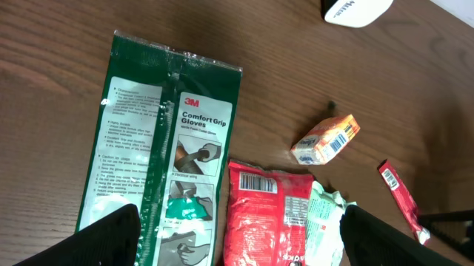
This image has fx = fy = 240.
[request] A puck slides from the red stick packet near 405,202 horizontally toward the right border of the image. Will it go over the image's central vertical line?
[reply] no
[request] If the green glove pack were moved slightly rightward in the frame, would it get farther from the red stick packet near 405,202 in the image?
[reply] no
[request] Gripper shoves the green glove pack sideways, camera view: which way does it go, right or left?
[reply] left
